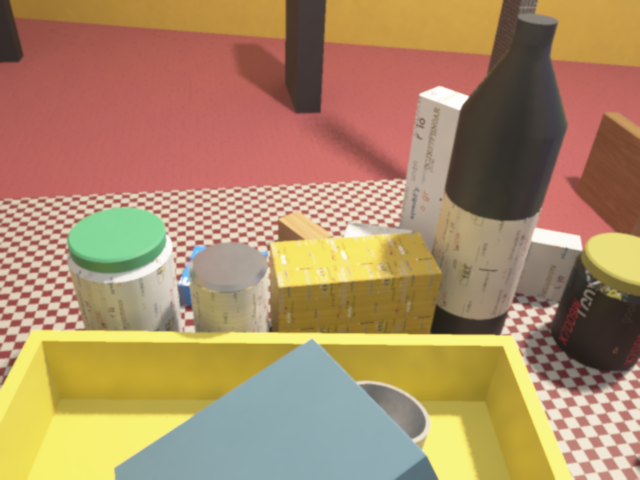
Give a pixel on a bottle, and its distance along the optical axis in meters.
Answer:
(498, 183), 0.475 meters

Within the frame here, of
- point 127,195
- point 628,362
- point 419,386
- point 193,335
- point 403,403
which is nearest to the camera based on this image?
point 403,403

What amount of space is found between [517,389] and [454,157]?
19.9 centimetres

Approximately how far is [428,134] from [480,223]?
0.179 metres

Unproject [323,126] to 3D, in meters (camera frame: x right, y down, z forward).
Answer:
(0.015, -0.491, 2.495)

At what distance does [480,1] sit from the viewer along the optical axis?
3255 mm

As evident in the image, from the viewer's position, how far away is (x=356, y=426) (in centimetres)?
31.8

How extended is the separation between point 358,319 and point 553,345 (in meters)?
0.215

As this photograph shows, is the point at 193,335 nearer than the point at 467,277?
Yes

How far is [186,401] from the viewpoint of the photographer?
20.04 inches

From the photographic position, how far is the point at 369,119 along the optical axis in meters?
2.578

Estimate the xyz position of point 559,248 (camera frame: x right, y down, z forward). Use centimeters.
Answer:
(25.4, 0.9, 61.2)

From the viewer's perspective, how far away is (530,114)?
44.7 centimetres

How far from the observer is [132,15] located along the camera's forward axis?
350.6cm

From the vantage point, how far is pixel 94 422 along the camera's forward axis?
487 mm

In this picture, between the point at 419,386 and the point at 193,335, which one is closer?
the point at 193,335

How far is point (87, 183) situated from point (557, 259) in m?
1.777

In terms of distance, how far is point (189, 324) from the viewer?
1.949ft

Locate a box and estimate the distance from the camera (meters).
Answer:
[354, 285], 0.509 meters
